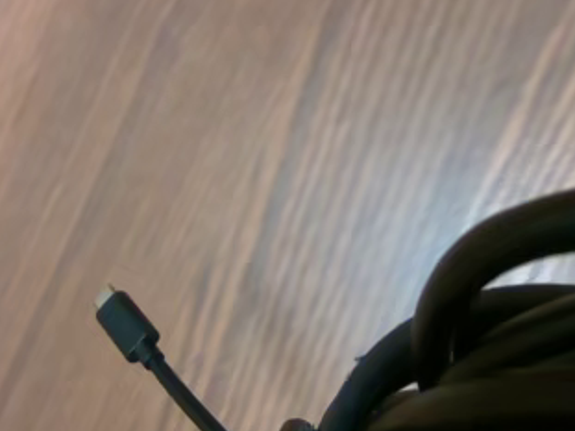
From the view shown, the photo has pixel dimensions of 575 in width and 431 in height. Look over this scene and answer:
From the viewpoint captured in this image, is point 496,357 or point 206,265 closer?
point 496,357

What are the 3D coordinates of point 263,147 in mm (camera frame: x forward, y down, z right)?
(333, -37, -12)

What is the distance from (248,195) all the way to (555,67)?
168 millimetres

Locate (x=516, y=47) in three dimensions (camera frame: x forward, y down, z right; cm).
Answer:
(28.8, -8.3, 11.3)

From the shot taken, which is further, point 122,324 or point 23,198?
point 23,198

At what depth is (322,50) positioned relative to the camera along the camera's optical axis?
332 mm

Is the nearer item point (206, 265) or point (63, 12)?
point (206, 265)

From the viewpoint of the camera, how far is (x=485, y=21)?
29.8 cm

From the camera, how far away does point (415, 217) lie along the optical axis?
28.9cm

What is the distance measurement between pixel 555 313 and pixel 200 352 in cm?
26.8

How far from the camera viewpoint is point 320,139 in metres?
0.320

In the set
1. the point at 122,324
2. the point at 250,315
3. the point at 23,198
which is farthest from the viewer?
the point at 23,198

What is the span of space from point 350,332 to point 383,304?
0.021m

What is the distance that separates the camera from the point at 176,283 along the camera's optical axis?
335 millimetres

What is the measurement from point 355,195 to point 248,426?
0.418 ft

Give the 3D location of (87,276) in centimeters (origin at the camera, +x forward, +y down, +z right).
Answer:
(36.0, 3.6, -11.4)

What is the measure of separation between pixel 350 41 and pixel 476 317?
27.3 cm

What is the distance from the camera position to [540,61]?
28.1cm

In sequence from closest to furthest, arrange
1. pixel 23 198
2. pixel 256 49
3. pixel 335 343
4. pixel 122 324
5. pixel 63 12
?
pixel 122 324 < pixel 335 343 < pixel 256 49 < pixel 23 198 < pixel 63 12

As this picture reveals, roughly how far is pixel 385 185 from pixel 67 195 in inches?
7.86

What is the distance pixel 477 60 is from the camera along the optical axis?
0.966ft

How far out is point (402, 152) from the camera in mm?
300

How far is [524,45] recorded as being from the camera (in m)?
0.286
